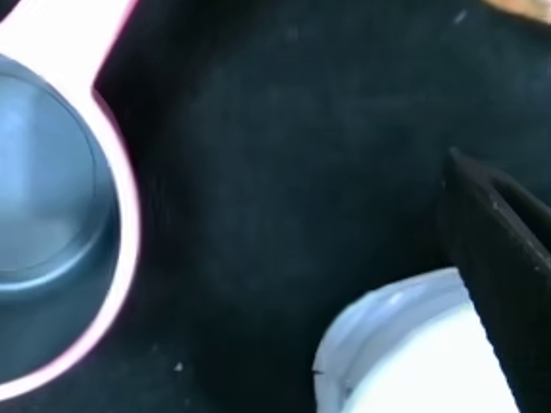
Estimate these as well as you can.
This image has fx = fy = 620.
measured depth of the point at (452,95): 191 mm.
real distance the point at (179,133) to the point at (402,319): 81 mm.
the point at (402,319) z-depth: 182 mm.
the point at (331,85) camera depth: 184 mm.
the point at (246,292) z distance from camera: 195 mm.
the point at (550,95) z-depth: 197 mm.
